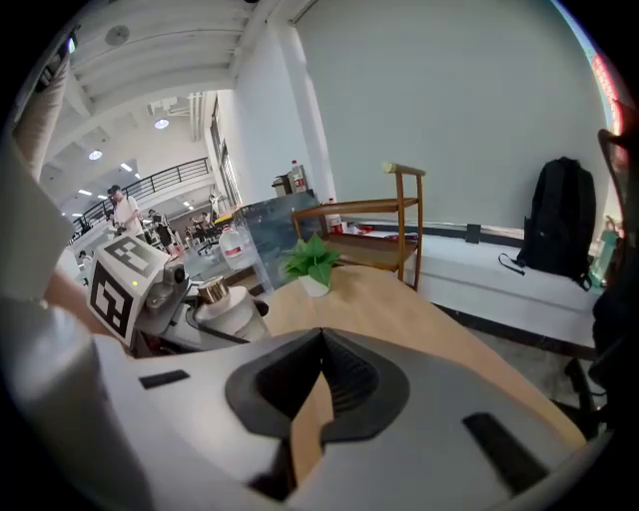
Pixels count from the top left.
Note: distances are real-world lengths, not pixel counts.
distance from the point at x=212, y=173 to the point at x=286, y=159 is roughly 736 cm
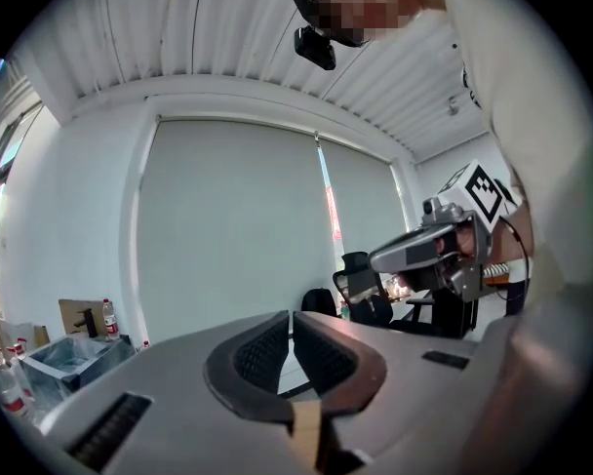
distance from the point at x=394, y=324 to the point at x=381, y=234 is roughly 127 cm
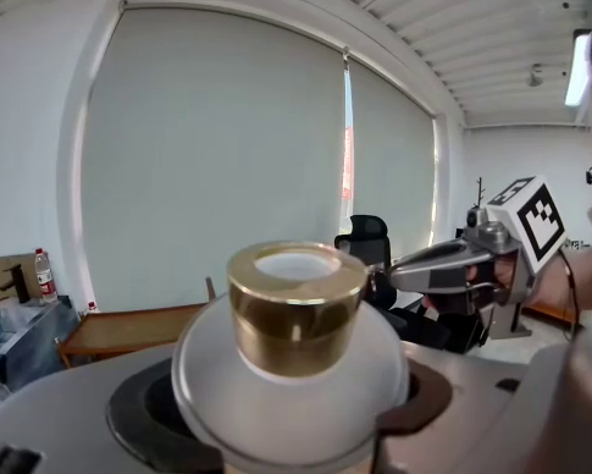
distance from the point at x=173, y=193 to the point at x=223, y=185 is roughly 30 cm
